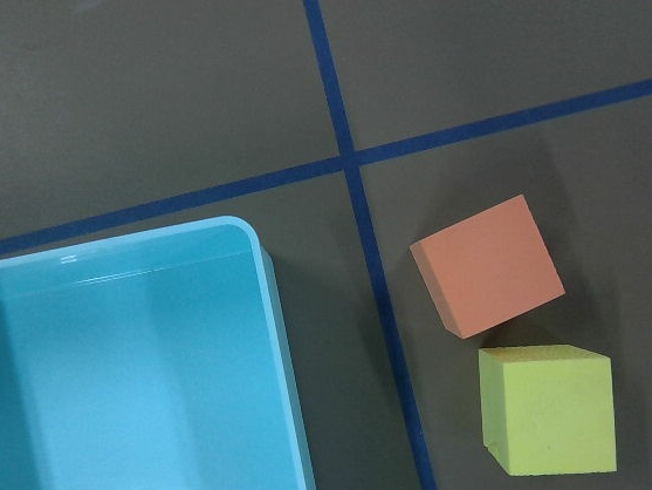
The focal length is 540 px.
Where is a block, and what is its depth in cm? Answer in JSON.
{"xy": [487, 270], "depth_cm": 30.7}
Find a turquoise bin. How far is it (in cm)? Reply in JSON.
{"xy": [136, 428], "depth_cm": 37.0}
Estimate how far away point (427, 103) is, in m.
0.363
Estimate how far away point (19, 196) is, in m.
0.370
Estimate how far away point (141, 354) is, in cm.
36.9
